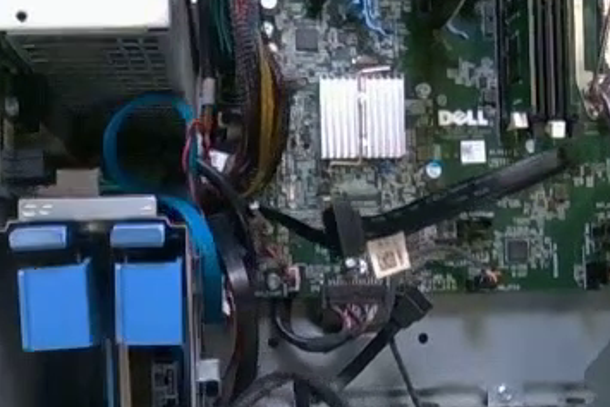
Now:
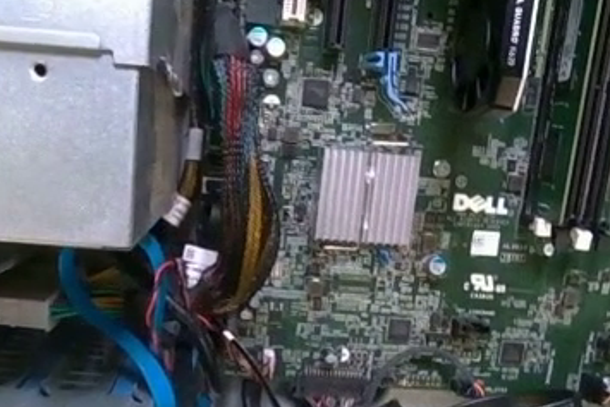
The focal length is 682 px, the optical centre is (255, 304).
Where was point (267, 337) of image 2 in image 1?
[289, 256]
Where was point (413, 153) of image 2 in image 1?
[396, 77]
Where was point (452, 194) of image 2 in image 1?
[436, 111]
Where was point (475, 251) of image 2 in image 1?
[465, 160]
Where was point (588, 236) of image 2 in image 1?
[561, 124]
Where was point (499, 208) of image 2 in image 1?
[479, 120]
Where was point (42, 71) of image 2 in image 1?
out of view
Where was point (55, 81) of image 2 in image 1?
out of view
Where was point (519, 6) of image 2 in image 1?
out of view
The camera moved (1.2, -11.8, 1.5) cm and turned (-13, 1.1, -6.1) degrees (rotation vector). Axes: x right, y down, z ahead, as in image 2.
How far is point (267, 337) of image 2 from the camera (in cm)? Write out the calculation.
In image 1: (289, 256)
Lens distortion: small
With the camera's turn undone = (289, 256) rotated by (13, -1.1, 6.1) degrees = (291, 99)
Disparity in y = 99 − 337 = -238 px
Pixels from centre = 99 − 304 = -205 px
Depth = (focal length × move down − pixels from centre × move ahead) / disparity = (682 × (-11.8) − (-205) × 1.5) / (-238) = (-8047.6 − (-307.5)) / (-238) = -7740.1 / (-238) = 32.5 cm
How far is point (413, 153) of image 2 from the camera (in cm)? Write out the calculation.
In image 1: (396, 77)
Lens distortion: small
With the camera's turn undone = (396, 77) rotated by (13, -1.1, 6.1) degrees = (431, -92)
Disparity in y = -92 − 153 = -245 px
Pixels from centre = -92 − 304 = -396 px
Depth = (focal length × move down − pixels from centre × move ahead) / disparity = (682 × (-11.8) − (-396) × 1.5) / (-245) = (-8047.6 − (-594)) / (-245) = -7453.6 / (-245) = 30.4 cm
